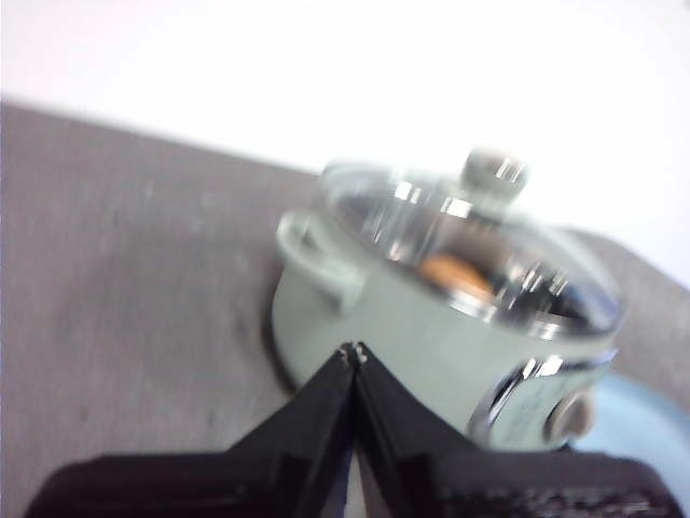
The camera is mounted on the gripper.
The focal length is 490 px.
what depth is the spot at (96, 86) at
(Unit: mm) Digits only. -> 669
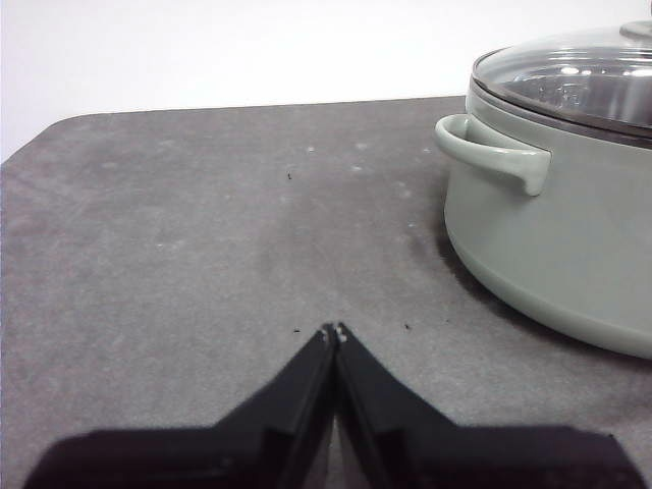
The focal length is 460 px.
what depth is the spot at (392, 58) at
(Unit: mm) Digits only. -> 737
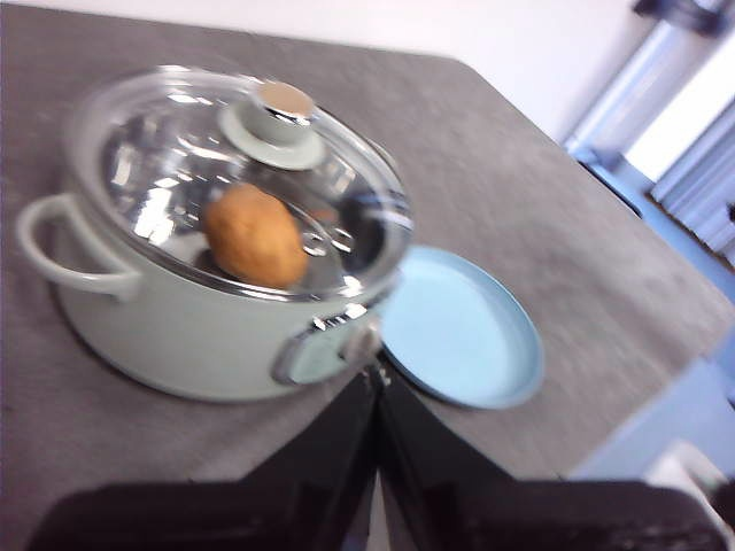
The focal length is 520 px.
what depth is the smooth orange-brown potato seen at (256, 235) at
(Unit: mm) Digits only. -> 370
